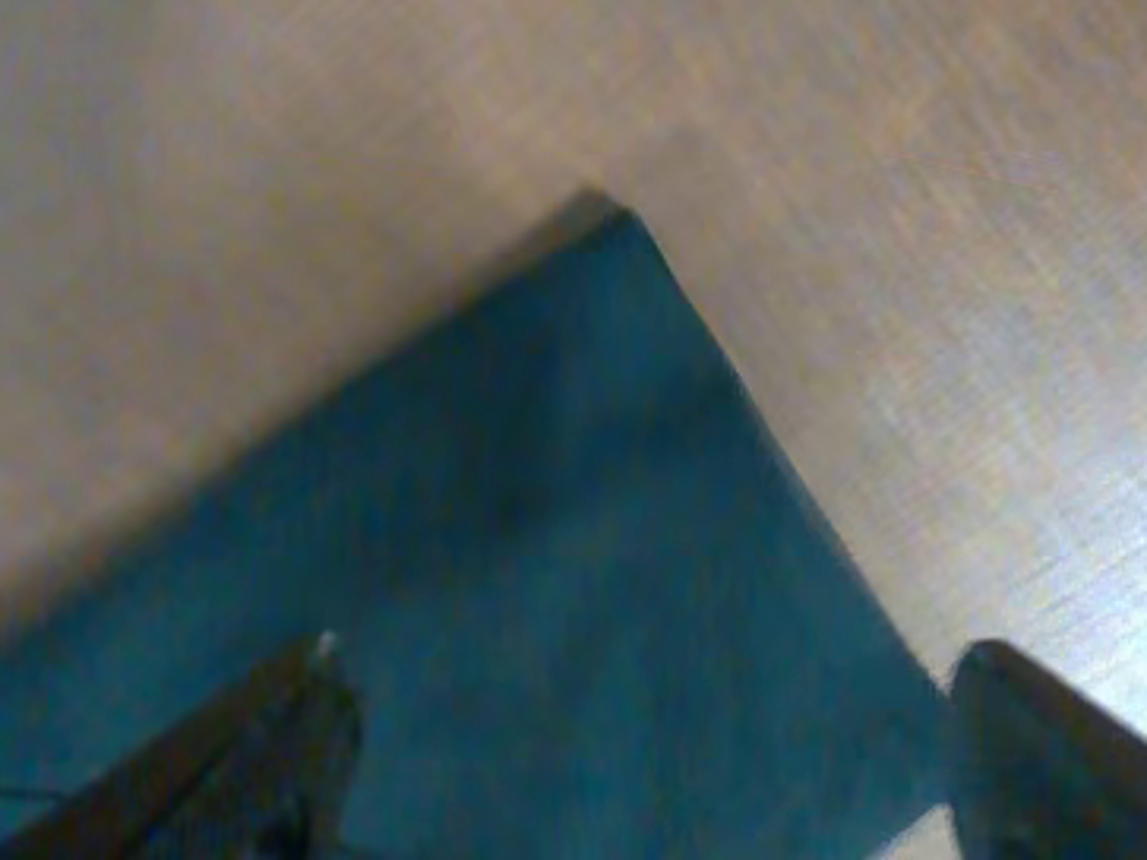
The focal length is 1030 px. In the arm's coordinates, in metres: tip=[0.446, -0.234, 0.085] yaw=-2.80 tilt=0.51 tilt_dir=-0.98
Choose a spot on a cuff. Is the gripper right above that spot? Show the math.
Cuff: at (560, 535)
Where the gripper would land: (716, 541)
Offset right in the picture: about -0.028 m
Offset up in the picture: about 0.001 m
Picture right, in the arm's axes = (cos(yaw), sin(yaw)) = (cos(-2.80), sin(-2.80)) = (-0.942, -0.335)
Picture up, in the arm's axes = (-sin(yaw), cos(yaw)) = (0.335, -0.942)
Move = offset right * picture right + offset up * picture up = -0.028 * (-0.942, -0.335) + 0.001 * (0.335, -0.942) = (0.027, 0.008) m
New position = tip + move = (0.446, -0.234) + (0.027, 0.008) = (0.473, -0.226) m
Length of the move = sqrt(0.027^2 + 0.008^2) = 0.028 m
Lined up (within 0.02 m)? 0.028 >= 0.02, so no
